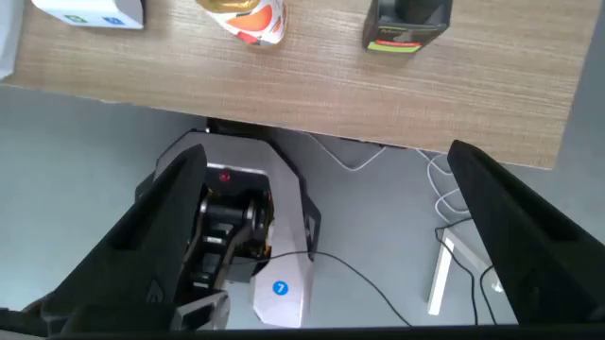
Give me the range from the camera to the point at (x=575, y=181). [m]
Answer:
1.038 meters from the camera.
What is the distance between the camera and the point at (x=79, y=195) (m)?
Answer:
The point at (x=79, y=195) sits about 1.171 meters away.
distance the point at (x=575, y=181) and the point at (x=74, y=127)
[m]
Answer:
Roughly 1.789 meters.
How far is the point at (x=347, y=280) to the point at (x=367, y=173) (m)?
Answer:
My estimate is 0.421 meters.
